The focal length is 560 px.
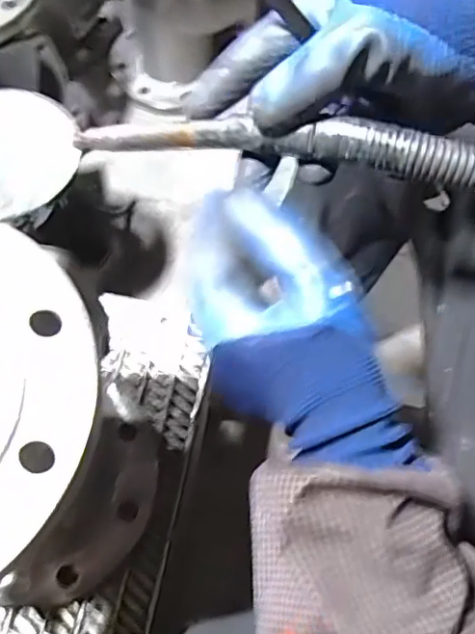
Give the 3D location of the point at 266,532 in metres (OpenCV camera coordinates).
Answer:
(0.014, 0.103, 0.256)

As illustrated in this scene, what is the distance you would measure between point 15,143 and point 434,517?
1.817ft

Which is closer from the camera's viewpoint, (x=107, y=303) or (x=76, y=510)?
(x=76, y=510)

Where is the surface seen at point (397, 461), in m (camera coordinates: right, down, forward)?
(0.072, 0.065, 0.242)

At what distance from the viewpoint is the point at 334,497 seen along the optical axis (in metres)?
0.235

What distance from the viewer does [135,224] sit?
0.867 m

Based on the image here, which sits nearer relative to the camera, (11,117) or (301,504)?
(301,504)

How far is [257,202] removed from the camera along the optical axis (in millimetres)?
267

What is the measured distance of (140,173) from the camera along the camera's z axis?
96.2 cm

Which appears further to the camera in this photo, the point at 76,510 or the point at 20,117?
the point at 20,117

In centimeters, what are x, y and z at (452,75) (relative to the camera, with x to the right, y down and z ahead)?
(10.1, -11.1, 27.1)

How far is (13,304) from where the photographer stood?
0.290 meters

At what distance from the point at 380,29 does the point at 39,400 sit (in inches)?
9.03

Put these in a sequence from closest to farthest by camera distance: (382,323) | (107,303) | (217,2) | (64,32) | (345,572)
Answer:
(345,572) → (107,303) → (382,323) → (217,2) → (64,32)

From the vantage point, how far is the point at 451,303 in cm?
38.8

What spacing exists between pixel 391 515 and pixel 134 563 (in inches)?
11.89

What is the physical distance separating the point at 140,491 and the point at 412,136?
1.122 ft

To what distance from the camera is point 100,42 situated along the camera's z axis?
3.295ft

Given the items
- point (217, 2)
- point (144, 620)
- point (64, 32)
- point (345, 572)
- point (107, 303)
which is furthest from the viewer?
point (64, 32)

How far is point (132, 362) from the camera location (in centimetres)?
54.3

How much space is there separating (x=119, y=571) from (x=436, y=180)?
0.388 m

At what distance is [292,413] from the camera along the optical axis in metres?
0.255

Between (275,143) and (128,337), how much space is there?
0.302 meters
